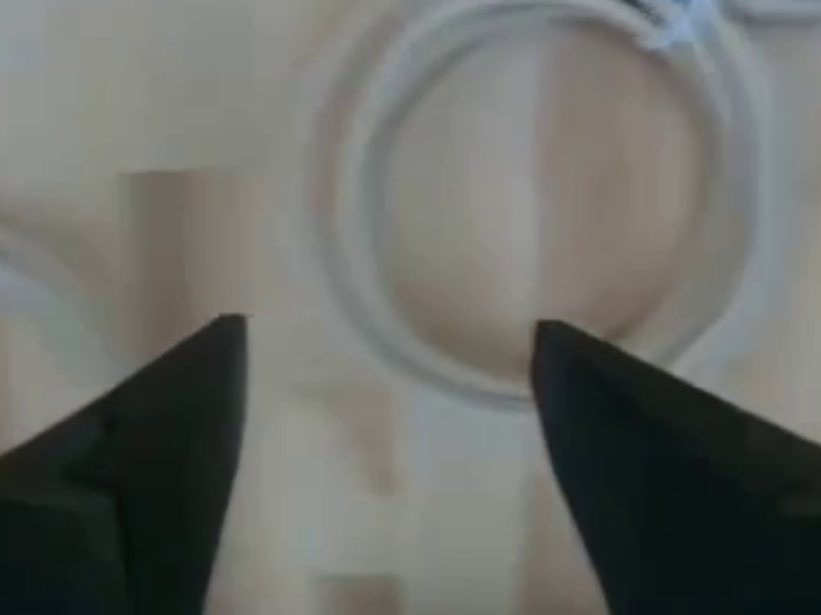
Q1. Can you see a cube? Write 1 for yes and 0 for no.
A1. 0

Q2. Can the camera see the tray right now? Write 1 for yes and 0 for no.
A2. 0

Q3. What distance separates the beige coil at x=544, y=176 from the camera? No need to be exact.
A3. 9 inches

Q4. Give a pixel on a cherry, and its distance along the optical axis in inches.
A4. no cherry visible

